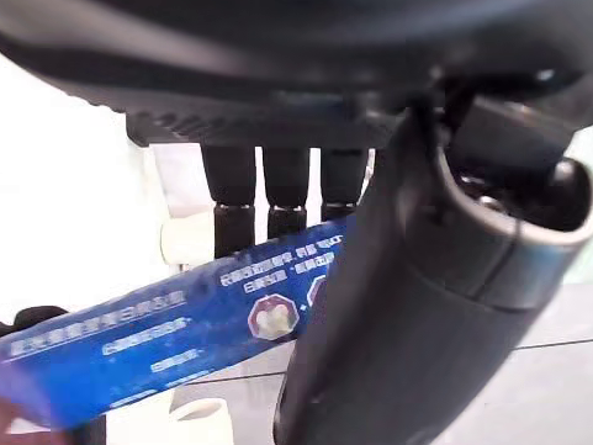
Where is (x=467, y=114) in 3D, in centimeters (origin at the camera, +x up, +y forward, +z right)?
(1.5, 4.9, 2.3)

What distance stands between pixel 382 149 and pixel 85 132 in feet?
1.675

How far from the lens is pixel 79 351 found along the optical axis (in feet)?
0.357

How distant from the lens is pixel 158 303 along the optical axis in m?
0.108

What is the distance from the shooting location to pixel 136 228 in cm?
56.8

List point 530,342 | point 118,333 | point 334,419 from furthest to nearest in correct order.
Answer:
point 530,342 > point 118,333 > point 334,419

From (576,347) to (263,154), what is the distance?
0.956m

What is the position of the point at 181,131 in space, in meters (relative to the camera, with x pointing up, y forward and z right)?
(0.019, 0.080, -0.023)

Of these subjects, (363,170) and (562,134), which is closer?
(562,134)

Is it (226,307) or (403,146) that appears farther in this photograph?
(226,307)

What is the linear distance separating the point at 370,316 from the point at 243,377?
30.35 inches

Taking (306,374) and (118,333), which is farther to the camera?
(118,333)

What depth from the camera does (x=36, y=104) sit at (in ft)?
1.393

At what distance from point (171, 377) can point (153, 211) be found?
536mm

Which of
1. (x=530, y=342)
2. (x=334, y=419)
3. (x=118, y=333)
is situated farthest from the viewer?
(x=530, y=342)

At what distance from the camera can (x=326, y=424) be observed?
0.234 feet

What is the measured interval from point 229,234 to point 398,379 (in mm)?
103

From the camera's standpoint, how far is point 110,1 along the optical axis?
47 mm

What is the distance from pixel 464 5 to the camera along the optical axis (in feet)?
0.138

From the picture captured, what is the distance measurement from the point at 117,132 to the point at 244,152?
0.478 m

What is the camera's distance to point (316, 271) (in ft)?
0.372

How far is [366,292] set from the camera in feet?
0.192

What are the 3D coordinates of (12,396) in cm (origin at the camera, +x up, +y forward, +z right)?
(-4.7, 10.6, -7.7)
